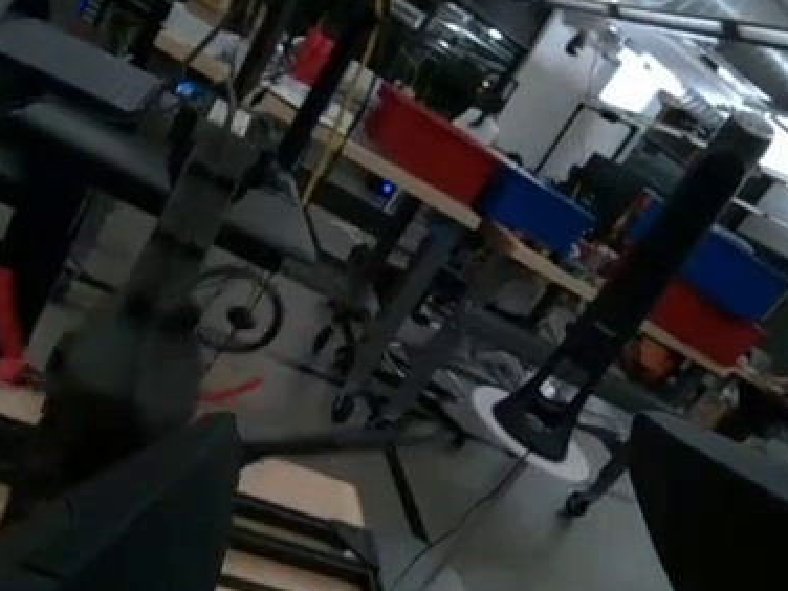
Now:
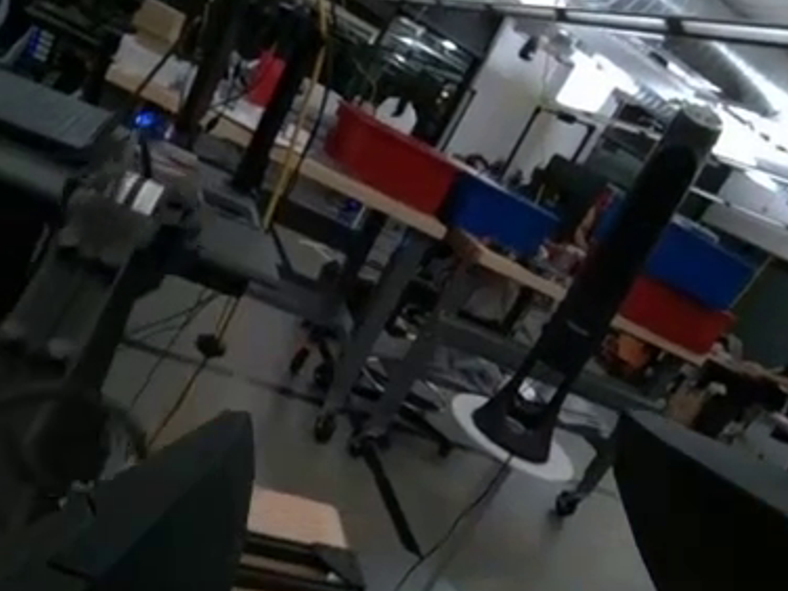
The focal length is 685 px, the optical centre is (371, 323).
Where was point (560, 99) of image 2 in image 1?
[604, 97]
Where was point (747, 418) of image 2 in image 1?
[768, 434]
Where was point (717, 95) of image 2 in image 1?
[767, 104]
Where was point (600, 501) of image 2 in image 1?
[611, 505]
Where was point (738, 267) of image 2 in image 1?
[773, 281]
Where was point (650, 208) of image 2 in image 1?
[689, 215]
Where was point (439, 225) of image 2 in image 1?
[473, 215]
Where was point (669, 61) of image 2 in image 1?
[720, 66]
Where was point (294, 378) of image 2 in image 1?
[316, 357]
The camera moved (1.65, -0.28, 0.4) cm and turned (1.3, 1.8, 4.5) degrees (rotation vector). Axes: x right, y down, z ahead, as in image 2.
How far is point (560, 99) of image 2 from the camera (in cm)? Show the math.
Match in image 1: (604, 97)
Lens distortion: small
With the camera's turn undone = (604, 97) rotated by (-1.3, -1.8, -4.5) degrees = (561, 100)
Disparity in x = 561 - 560 = 1 px, too small to triangulate
Estimated depth ≈ 552.5 cm
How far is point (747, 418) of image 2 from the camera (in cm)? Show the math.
Match in image 1: (768, 434)
Lens distortion: small
With the camera's turn undone = (768, 434) rotated by (-1.3, -1.8, -4.5) degrees = (749, 418)
Disparity in x = 749 - 747 = 2 px, too small to triangulate
Estimated depth ≈ 508.4 cm
